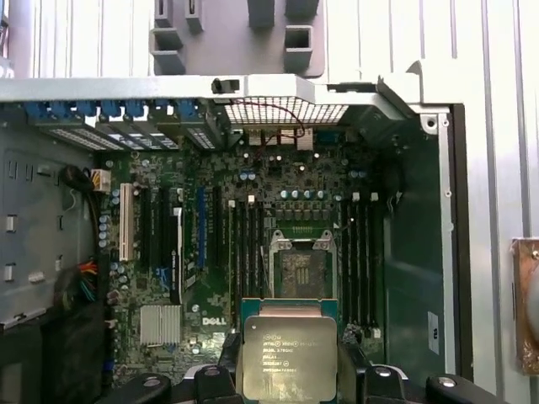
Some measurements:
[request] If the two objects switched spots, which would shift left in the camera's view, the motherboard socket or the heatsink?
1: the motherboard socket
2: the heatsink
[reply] 1
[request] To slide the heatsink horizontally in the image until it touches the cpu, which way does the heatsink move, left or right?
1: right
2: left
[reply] 1
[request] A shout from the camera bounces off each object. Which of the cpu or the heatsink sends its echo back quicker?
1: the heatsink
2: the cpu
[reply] 2
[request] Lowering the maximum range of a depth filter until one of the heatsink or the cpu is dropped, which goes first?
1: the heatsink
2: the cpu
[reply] 1
